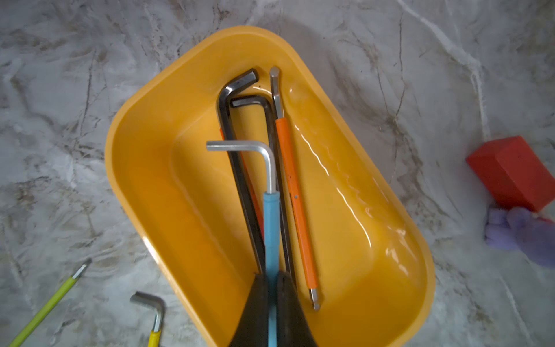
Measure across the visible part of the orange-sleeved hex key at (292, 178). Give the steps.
True size ≈ 21.1 cm
Edges: (272, 67), (316, 310)
Apparent size = sqrt((316 - 272)^2 + (310 - 67)^2) = 247 px
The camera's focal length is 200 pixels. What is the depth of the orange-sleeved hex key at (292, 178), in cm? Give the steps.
Depth = focal length * true size / apparent size = 200 * 21.1 / 247 = 17.1 cm
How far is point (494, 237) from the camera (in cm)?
18.5
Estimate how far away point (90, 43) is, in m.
0.216
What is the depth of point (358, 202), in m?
0.189
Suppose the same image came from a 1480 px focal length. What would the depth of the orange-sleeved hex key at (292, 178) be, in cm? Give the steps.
Depth = focal length * true size / apparent size = 1480 * 21.1 / 247 = 126.4 cm
